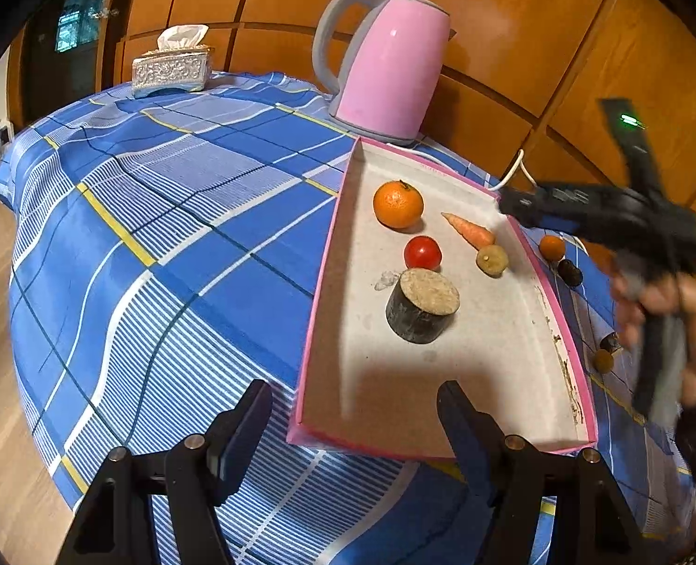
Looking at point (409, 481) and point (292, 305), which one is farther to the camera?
point (292, 305)

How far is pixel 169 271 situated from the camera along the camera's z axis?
0.469ft

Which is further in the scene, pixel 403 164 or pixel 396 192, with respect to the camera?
pixel 403 164

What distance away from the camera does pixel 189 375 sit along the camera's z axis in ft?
0.39

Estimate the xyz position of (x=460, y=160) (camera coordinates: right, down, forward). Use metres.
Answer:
(0.202, -0.225, 0.460)

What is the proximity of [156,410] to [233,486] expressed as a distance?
0.08 m

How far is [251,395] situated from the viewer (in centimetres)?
9.5

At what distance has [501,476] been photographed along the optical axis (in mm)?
56

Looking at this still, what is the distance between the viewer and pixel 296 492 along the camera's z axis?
101mm

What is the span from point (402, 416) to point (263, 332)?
0.08 m

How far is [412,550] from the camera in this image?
0.297 ft

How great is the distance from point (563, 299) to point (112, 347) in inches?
17.13

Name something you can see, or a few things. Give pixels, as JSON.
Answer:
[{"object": "tray", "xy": [330, 242]}]

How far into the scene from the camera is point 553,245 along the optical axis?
12.73 inches

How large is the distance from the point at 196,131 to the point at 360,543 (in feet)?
1.36

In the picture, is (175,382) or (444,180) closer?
(175,382)

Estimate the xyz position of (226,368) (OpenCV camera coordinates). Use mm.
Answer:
(-57, 40, 122)

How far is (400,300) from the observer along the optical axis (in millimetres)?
148
